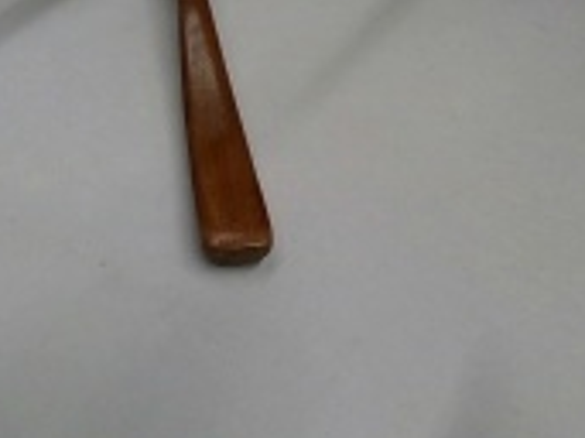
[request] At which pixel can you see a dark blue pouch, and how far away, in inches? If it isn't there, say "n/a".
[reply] n/a
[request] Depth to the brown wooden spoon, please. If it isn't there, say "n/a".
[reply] Approx. 7.4 inches.
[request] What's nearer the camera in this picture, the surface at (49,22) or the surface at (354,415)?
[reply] The surface at (354,415).
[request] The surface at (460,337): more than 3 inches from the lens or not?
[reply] Yes.
